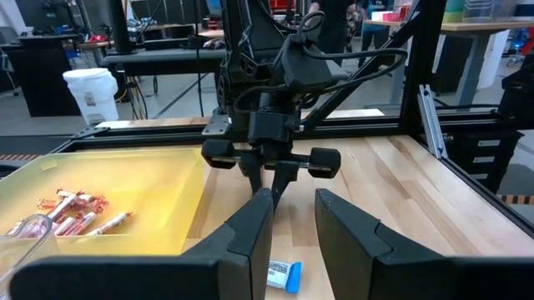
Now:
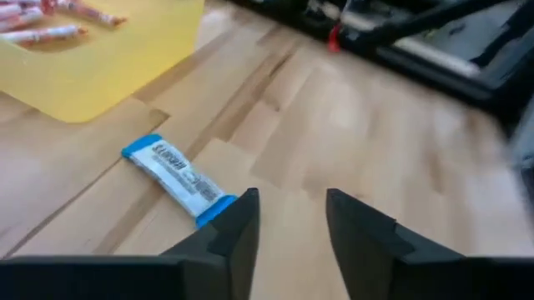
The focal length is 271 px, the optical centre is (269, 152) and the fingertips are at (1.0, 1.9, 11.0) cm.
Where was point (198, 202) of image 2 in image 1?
[279, 276]
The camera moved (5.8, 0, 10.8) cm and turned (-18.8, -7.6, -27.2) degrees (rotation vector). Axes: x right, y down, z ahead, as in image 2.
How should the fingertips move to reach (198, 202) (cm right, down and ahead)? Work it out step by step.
Match in image 1: (279, 276)
Lens distortion: small
Corrected for the turn = (279, 276) rotated by (18.8, 7.6, 27.2) degrees = (278, 182)
Disparity in x = 278 - 198 = 80 px
Pixels from centre = 278 - 269 = 9 px
Depth = (focal length * move right - pixels from centre * move ahead) / disparity = (271 * 5.8 - 9 * 10.8) / 80 = (1571.8 - 97.2) / 80 = 1474.6 / 80 = 18.4 cm
Right of the camera = (x - centre x) * depth / focal length = (198 - 269) * 18.4 / 271 = -4.8 cm
Down from the camera = (y - centre y) * depth / focal length = (202 - 152) * 18.4 / 271 = 3.4 cm
Offset = (right, down, depth) - fingertips = (-4.8, 3.4, 18.4) - (1.0, 1.9, 11.0) = (-5.8, 1.5, 7.4) cm
Would the fingertips close on that exact spot? no
